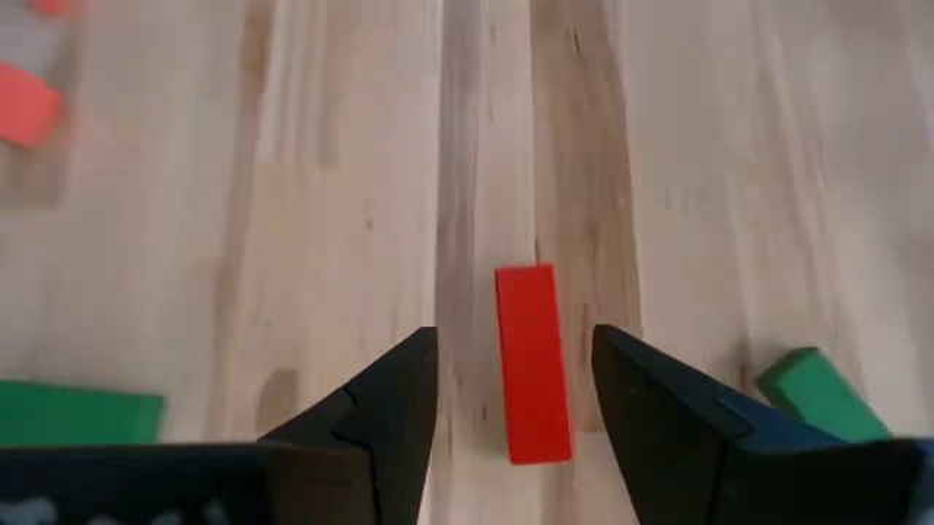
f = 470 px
wrist camera vertical offset from the gripper axis to the green block located at x=53, y=414
A rough figure will do. Move 7 cm down.
Is the red block located at x=527, y=299 less than 4.3 cm from the gripper's fingertips? (Y/N) N
Tell me the along-axis distance from the gripper's tips to the green block located at x=53, y=414. A rough figure will do. Around 6 cm to go.
What's the sideways correction so the jaws line up with the green block located at x=53, y=414? A rough figure will do. Looks like 18 cm to the left.
